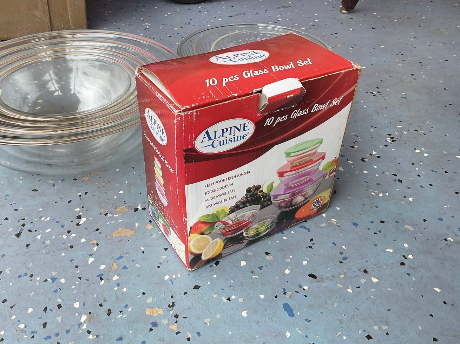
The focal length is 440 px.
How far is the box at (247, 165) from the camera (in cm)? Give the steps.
Edges: (241, 44), (241, 249)
Real size ≈ 21.0 cm
Size in pixels = 249 − 44 = 205 px
Distance from the camera = focal length × real size / size in pixels = 440 × 21.0 / 205 = 45.1 cm
